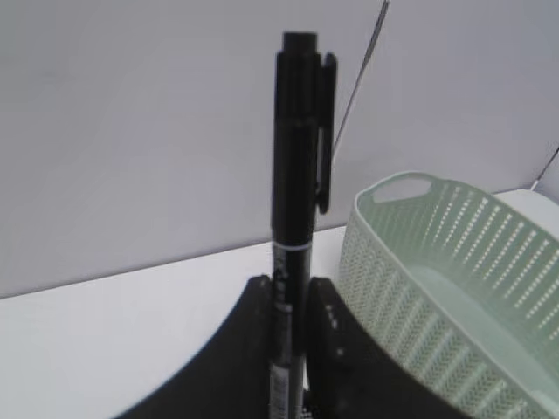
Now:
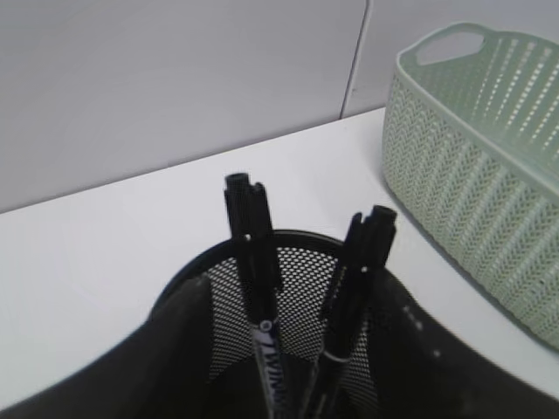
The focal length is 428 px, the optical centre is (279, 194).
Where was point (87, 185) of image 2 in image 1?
[64, 284]
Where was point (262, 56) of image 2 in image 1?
[241, 181]
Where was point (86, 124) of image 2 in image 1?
[75, 231]
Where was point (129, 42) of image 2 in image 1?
[127, 167]
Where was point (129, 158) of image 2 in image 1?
[108, 261]
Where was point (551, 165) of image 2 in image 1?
[489, 298]
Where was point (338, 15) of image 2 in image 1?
hidden
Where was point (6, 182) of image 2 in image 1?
out of view
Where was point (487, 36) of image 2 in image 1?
[435, 182]
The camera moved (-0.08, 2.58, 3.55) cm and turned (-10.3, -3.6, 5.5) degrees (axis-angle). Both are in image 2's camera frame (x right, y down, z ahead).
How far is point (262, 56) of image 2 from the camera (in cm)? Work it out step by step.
Same point in image 1: (241, 181)
Lens distortion: small
With the camera's turn undone = (241, 181) rotated by (10.3, 3.6, -5.5) degrees = (263, 106)
Disparity in y = 106 - 56 = 50 px
Pixels from centre = 106 - 194 = -88 px
Depth = (focal length * move down - pixels from centre * move ahead) / disparity = (428 * 2.58 - (-88) * 3.55) / 50 = (1104.24 - (-312.4)) / 50 = 1416.64 / 50 = 28.3 cm
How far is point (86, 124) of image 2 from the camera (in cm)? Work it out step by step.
Same point in image 1: (75, 231)
Lens distortion: small
With the camera's turn undone = (75, 231) rotated by (10.3, 3.6, -5.5) degrees = (108, 172)
Disparity in y = 172 - 124 = 48 px
Pixels from centre = 172 - 194 = -22 px
Depth = (focal length * move down - pixels from centre * move ahead) / disparity = (428 * 2.58 - (-22) * 3.55) / 48 = (1104.24 - (-78.1)) / 48 = 1182.34 / 48 = 24.6 cm
